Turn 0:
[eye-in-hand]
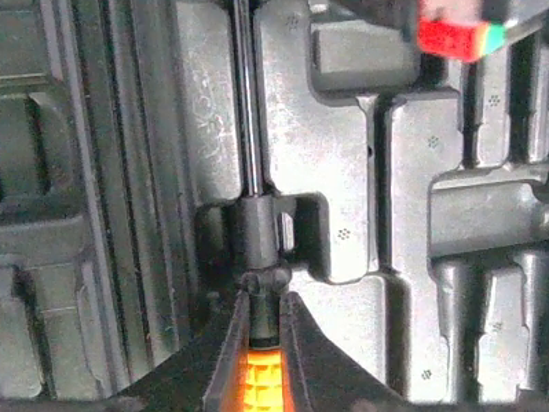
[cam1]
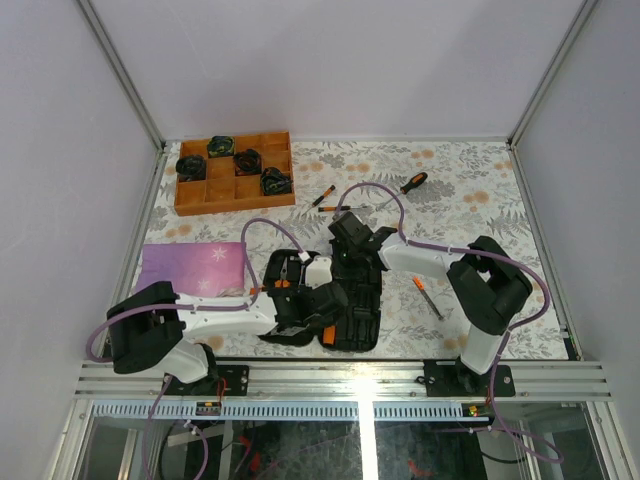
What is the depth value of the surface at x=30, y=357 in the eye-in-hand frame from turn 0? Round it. 0.13 m.
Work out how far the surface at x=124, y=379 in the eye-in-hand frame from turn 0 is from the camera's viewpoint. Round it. Roughly 0.14 m from the viewpoint.
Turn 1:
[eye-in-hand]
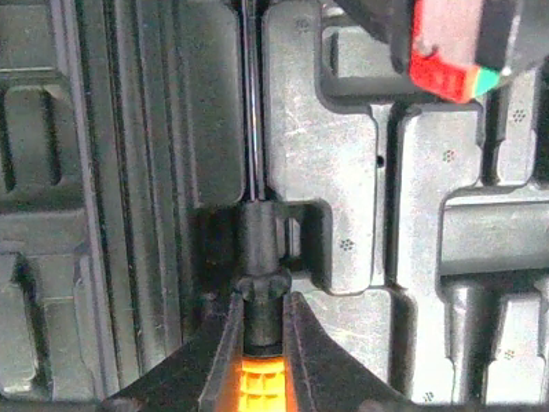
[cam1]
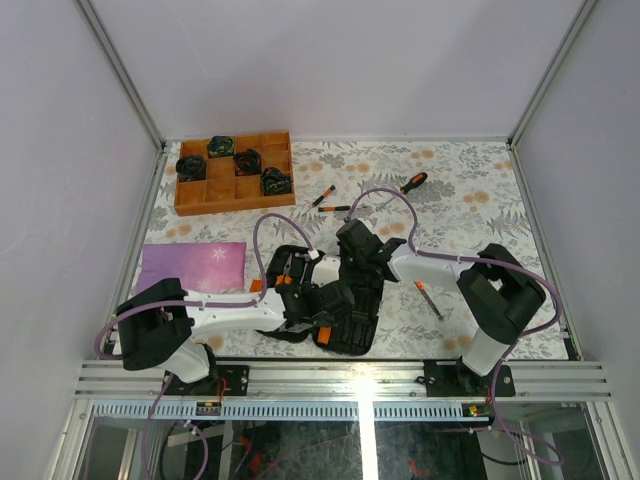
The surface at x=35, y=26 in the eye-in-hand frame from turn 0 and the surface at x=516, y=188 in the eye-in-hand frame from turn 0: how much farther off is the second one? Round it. Just about 0.04 m.
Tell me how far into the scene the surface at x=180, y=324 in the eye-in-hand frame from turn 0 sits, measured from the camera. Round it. Estimated at 0.13 m.
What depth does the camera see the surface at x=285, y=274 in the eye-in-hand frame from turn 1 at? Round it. Its depth is about 0.14 m.
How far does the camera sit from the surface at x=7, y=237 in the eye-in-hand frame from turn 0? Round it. That's 0.13 m.
